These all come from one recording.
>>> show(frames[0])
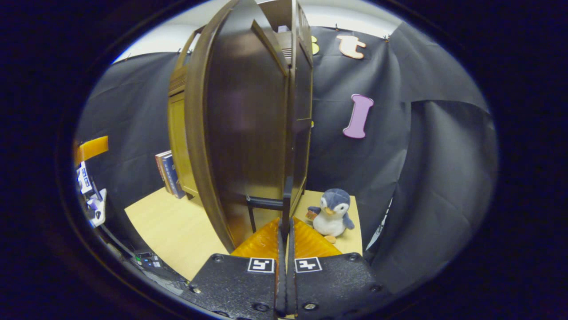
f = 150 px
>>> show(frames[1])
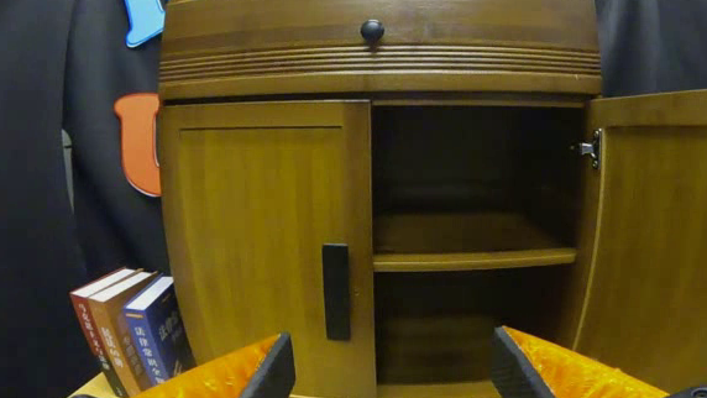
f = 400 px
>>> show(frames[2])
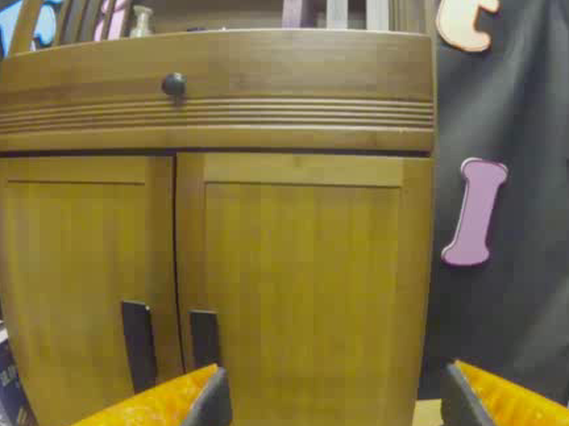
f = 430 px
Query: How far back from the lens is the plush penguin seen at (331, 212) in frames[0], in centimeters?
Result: 39.6 cm
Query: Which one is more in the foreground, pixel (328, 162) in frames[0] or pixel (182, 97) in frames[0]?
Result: Pixel (182, 97) in frames[0]
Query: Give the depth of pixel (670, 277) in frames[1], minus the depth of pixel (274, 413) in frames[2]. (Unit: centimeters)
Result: -19.2 cm
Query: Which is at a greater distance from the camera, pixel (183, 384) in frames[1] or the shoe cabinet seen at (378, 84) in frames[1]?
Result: The shoe cabinet seen at (378, 84) in frames[1]
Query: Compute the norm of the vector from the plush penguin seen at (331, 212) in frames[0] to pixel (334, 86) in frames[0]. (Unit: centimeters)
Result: 75.6 cm
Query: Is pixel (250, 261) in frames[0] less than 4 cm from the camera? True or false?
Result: False
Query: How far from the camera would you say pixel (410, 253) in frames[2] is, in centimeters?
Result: 42.7 cm
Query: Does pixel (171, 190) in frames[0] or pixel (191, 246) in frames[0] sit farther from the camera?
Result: Pixel (171, 190) in frames[0]
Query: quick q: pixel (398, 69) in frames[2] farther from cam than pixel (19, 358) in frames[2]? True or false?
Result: False
